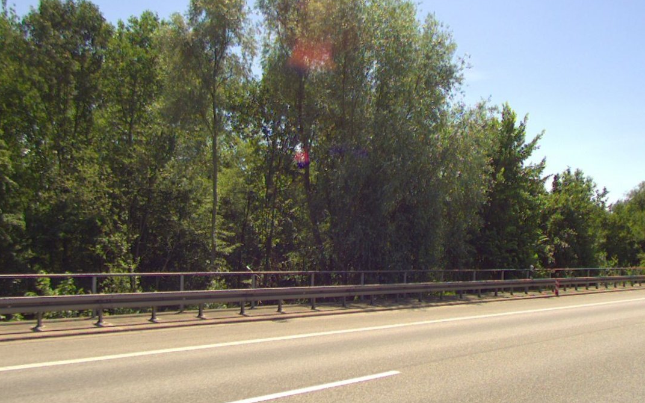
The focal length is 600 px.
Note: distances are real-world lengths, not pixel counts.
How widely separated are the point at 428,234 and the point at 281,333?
51.1 ft

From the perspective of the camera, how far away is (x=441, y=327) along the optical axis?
1322 centimetres

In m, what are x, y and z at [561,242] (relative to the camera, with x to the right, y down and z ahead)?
(14.01, 2.39, 35.89)

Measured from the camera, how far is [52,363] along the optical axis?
8.23 m

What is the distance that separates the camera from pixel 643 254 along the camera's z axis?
197 feet

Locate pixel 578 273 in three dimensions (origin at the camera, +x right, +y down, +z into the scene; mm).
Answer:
(14974, 4128, 35725)

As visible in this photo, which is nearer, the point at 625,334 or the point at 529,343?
the point at 529,343

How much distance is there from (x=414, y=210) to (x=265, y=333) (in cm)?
1516

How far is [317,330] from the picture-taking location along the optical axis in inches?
490

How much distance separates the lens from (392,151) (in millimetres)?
23612

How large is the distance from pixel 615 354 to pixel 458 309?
9.07 metres

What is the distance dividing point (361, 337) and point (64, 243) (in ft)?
92.9

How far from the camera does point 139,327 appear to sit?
1253 centimetres

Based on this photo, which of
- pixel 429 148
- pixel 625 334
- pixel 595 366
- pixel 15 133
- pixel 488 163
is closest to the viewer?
pixel 595 366

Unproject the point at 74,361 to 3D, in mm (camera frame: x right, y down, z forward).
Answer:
(-3624, 2251, 8390)

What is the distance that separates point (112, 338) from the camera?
11.2 meters

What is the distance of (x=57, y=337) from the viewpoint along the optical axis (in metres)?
11.1

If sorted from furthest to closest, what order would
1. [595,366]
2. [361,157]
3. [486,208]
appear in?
[486,208]
[361,157]
[595,366]

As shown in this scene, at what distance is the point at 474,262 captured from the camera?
30.8 meters

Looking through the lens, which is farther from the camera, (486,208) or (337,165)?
(486,208)

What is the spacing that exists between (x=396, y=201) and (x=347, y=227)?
330cm

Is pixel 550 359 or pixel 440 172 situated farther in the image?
pixel 440 172

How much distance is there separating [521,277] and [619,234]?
36409 mm
